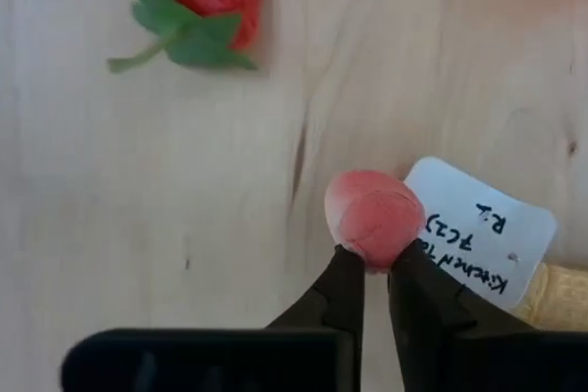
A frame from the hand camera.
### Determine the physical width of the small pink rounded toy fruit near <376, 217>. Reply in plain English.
Width-wise, the small pink rounded toy fruit near <376, 217> comes in at 2.7 cm.

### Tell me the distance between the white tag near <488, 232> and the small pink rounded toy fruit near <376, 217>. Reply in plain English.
Taking depth into account, the white tag near <488, 232> and the small pink rounded toy fruit near <376, 217> are 3.1 cm apart.

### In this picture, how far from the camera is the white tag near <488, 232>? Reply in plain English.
The white tag near <488, 232> sits 9.5 cm from the camera.

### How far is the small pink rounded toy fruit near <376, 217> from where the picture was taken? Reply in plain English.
The range from the camera to the small pink rounded toy fruit near <376, 217> is 9.1 cm.

